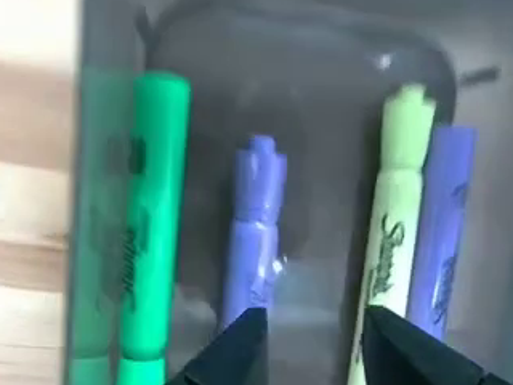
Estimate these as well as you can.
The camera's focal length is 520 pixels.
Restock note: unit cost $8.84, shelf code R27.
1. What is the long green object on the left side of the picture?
It is a green marker.
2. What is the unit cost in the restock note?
$8.84
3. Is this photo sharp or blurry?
The photo is somewhat blurry, with soft edges throughout.
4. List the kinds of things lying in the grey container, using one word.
Markers
5. From the tips of the fingers, how far forward along the approach axis is the purple marker located at (254, 238)? Tell me briefly.
Around 8.0 cm to go.
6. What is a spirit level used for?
A spirit level is used to check whether a surface is exactly horizontal or vertical.
7. Looking at the image, does the purple marker located at (254, 238) sit to the right of the end effector?
Nope.
